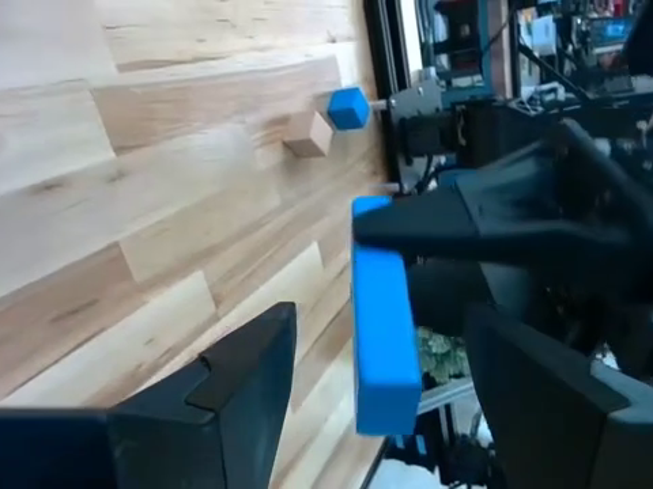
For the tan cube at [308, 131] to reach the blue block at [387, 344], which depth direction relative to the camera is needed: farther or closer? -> Closer
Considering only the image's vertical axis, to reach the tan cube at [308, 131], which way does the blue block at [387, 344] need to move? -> Up
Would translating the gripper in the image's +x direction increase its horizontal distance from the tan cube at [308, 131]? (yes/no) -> Yes
